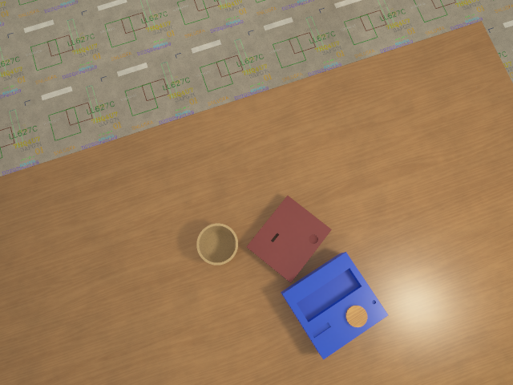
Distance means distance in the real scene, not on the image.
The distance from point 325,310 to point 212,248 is 11 inches.
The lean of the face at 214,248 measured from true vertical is 90 degrees.
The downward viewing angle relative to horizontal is 79 degrees.
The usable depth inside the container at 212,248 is 2 inches.
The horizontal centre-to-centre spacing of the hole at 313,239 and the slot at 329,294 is 5 inches.
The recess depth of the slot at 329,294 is 1 inch.
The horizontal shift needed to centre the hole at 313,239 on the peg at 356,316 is 7 inches.
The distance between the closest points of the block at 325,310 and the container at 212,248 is 5 inches.
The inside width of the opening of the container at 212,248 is 3 inches.
